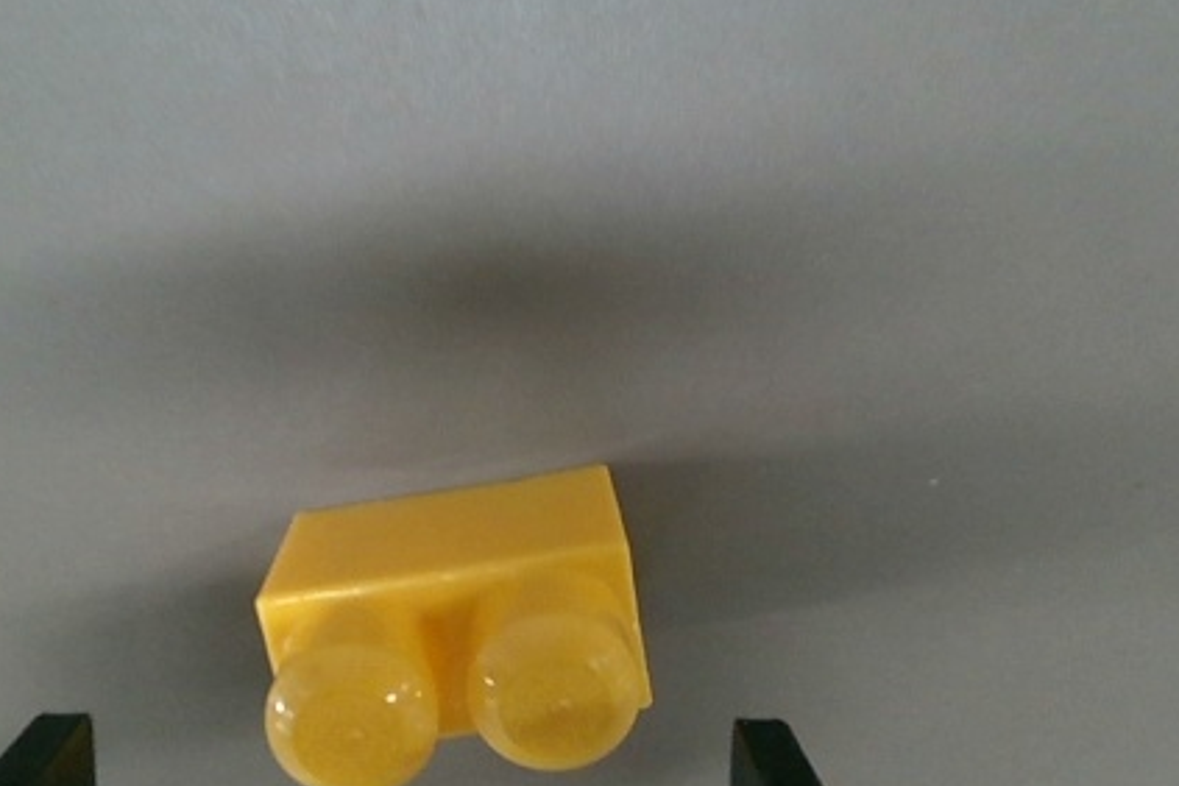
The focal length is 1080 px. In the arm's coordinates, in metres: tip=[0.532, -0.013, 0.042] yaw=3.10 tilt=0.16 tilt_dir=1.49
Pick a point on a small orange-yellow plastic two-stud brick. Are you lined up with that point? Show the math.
Small orange-yellow plastic two-stud brick: at (452, 636)
Where the gripper would land: (417, 740)
Offset right in the image ≈ 0.005 m
Offset up in the image ≈ 0.008 m
Image right, in the arm's axes = (cos(yaw), sin(yaw)) = (cos(3.10), sin(3.10)) = (-0.999, 0.042)
Image up, in the arm's axes = (-sin(yaw), cos(yaw)) = (-0.042, -0.999)
Move = offset right × image right + offset up × image up = 0.005 × (-0.999, 0.042) + 0.008 × (-0.042, -0.999) = (-0.005, -0.008) m
New position = tip + move = (0.532, -0.013) + (-0.005, -0.008) = (0.527, -0.021) m
Length of the move = √((-0.005)² + (-0.008)²) = 0.009 m
Lined up (within 0.02 m)? 0.009 < 0.02, so yes
